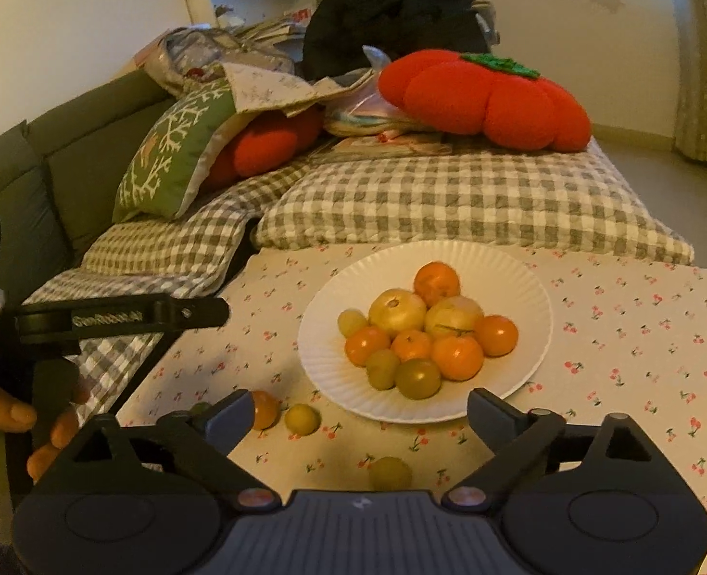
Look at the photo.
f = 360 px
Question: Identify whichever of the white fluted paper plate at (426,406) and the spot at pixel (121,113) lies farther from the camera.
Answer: the spot at pixel (121,113)

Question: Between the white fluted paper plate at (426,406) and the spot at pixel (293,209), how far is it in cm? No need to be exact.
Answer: 35 cm

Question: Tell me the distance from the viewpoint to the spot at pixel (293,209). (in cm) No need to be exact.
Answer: 49 cm

